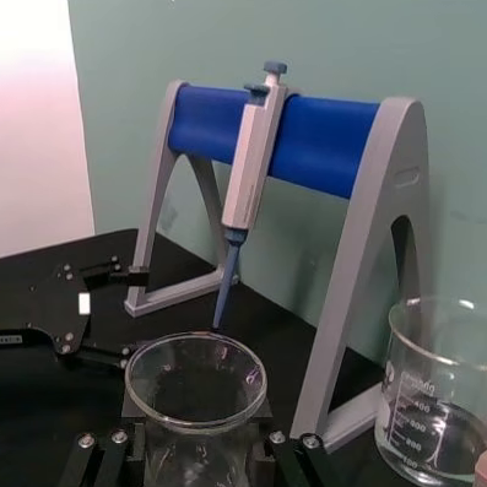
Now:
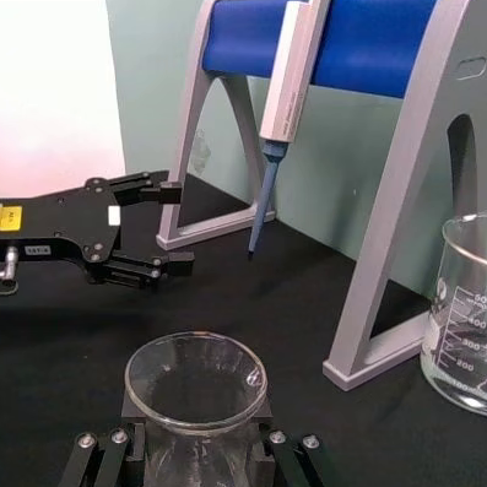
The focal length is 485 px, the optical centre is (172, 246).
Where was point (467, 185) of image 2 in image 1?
[410, 272]
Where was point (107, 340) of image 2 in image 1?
[76, 417]
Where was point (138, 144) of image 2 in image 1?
[107, 202]
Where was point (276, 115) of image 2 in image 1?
[237, 204]
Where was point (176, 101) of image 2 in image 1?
[143, 163]
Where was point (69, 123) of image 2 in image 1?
[38, 178]
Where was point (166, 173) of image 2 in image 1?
[134, 233]
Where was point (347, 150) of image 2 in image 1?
[304, 224]
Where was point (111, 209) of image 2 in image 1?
[81, 296]
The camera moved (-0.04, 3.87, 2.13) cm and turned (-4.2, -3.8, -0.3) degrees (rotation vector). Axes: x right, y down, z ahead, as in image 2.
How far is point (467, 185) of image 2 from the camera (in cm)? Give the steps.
Match in image 1: (410, 272)
Lens distortion: small
With the camera's turn undone = (410, 272) rotated by (4.2, 3.8, 0.3) degrees = (451, 238)
Disparity in y = 238 - 185 = 53 px
Pixels from centre = 238 - 246 = -8 px
Depth = (focal length * move down - pixels from centre * move ahead) / disparity = (485 * 3.87 - (-8) * 2.13) / 53 = (1876.95 - (-17.04)) / 53 = 1893.99 / 53 = 35.7 cm
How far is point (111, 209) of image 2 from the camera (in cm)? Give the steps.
Match in image 1: (81, 296)
Lens distortion: small
With the camera's turn undone = (81, 296) rotated by (4.2, 3.8, 0.3) degrees = (114, 260)
Disparity in y = 260 - 209 = 51 px
Pixels from centre = 260 - 246 = 14 px
Depth = (focal length * move down - pixels from centre * move ahead) / disparity = (485 * 3.87 - 14 * 2.13) / 51 = (1876.95 - 29.82) / 51 = 1847.13 / 51 = 36.2 cm
